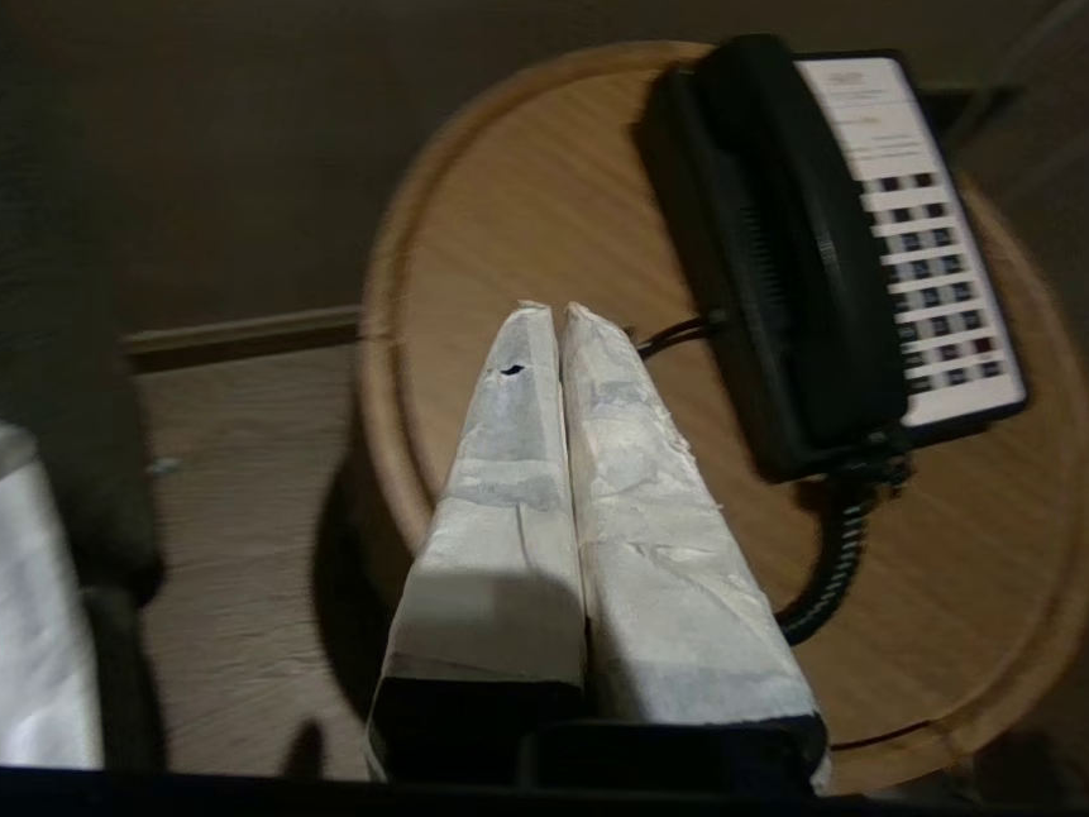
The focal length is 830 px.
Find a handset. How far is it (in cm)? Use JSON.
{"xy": [760, 110], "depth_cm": 39.5}
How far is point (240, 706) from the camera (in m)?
0.89
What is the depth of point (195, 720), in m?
0.88
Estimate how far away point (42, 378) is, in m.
0.41
